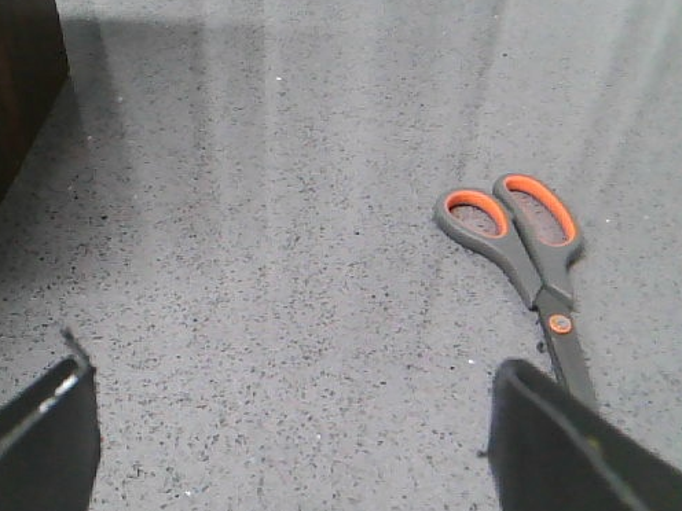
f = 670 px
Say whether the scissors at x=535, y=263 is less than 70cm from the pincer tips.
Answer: Yep
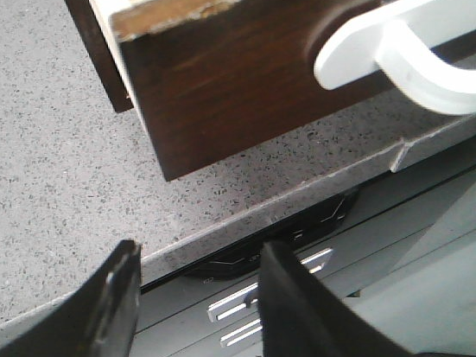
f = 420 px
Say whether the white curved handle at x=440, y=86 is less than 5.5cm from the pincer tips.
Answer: Nope
